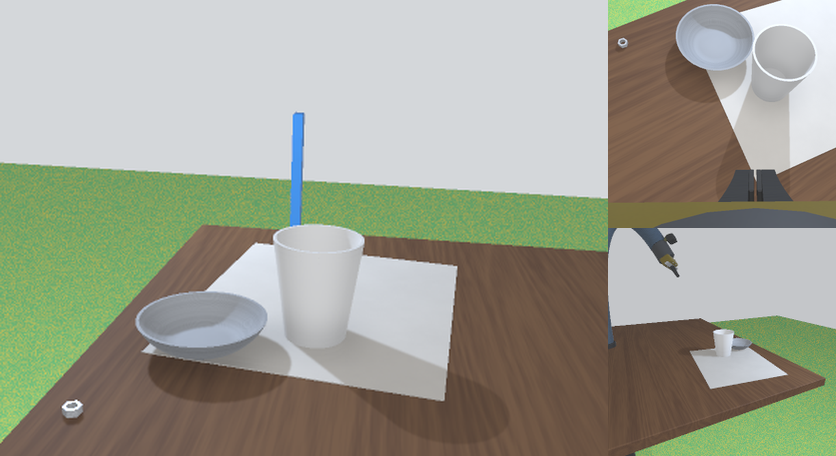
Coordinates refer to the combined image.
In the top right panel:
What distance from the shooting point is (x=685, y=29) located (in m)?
0.504

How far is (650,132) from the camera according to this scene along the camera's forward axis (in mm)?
463

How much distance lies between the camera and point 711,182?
1.455 feet

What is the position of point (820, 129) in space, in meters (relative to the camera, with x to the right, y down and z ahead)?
(0.149, 0.024, 0.478)

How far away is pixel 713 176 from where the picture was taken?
44.6cm

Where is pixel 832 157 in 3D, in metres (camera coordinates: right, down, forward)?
(0.162, 0.064, 0.465)

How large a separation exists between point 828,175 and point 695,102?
0.222 m

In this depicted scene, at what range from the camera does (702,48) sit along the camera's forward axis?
0.510 m

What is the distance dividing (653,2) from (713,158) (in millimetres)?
1387

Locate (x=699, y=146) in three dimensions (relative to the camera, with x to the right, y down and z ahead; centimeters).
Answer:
(-3.2, 4.5, 46.0)

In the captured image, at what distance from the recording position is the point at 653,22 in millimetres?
526

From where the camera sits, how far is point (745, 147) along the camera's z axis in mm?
462

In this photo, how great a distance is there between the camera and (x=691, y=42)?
509mm

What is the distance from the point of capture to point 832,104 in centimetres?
49.4
